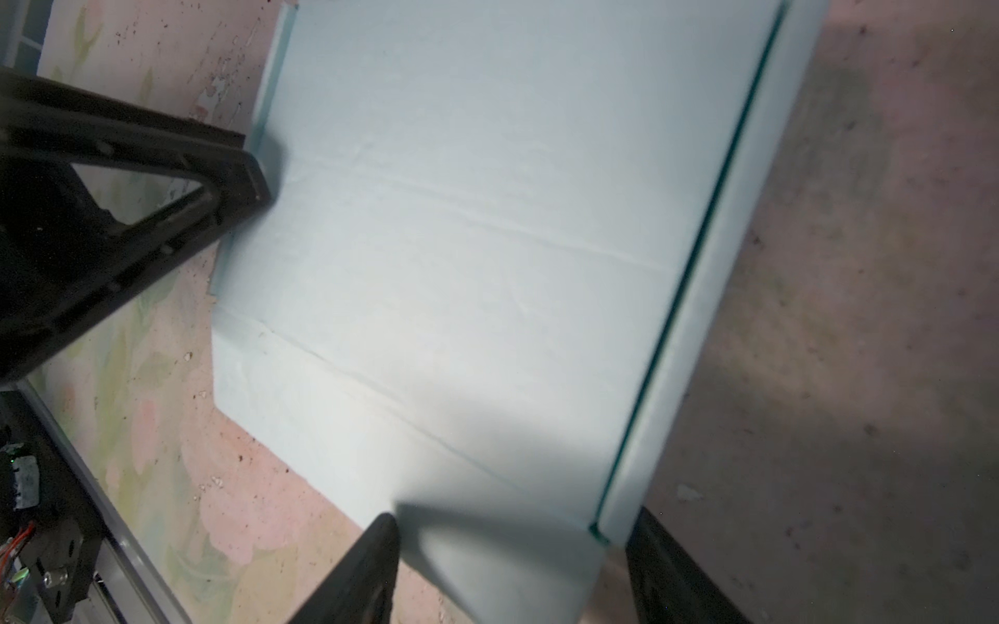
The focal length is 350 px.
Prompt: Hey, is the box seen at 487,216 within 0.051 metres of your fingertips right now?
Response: no

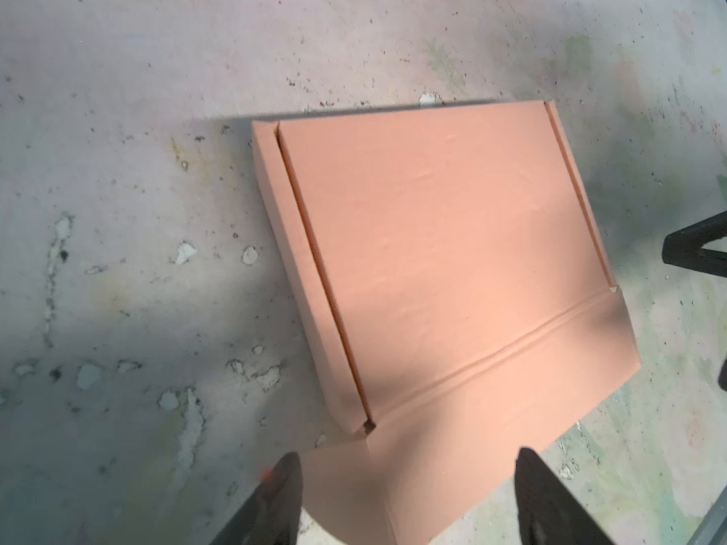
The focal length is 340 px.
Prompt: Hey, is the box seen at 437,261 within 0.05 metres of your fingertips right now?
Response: no

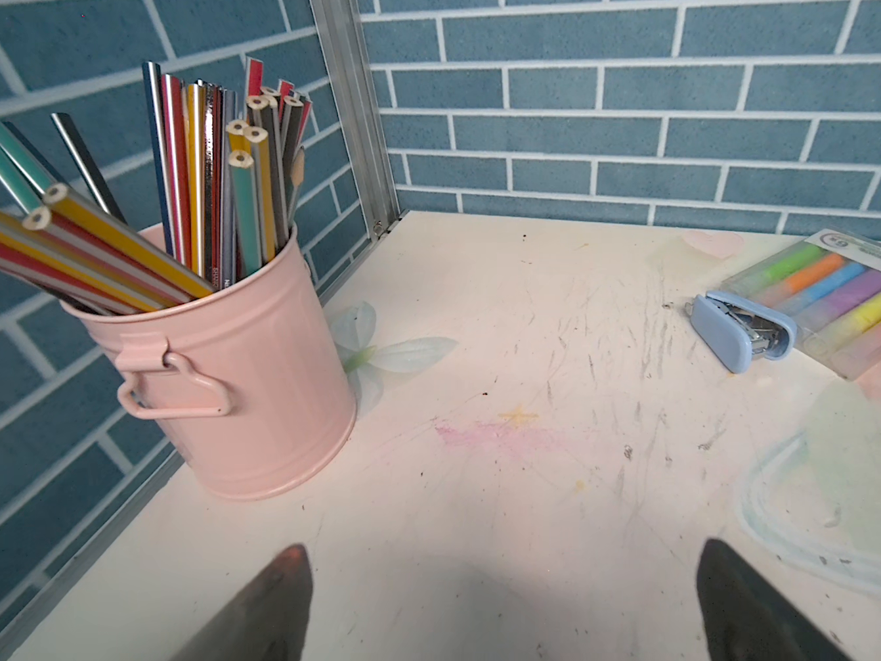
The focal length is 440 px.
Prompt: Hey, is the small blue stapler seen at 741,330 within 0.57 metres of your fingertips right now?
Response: yes

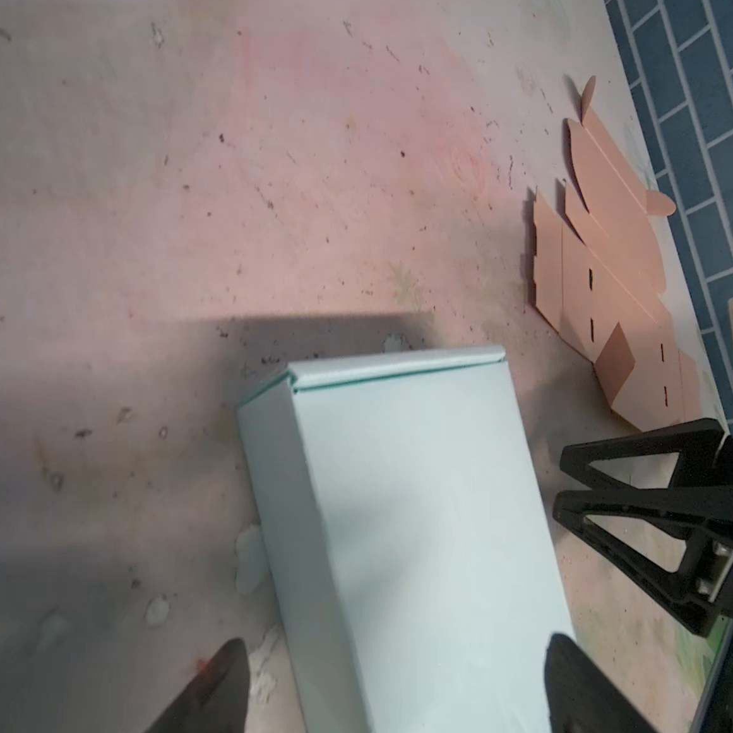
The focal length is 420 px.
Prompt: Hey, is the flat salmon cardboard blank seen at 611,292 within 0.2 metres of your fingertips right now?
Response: no

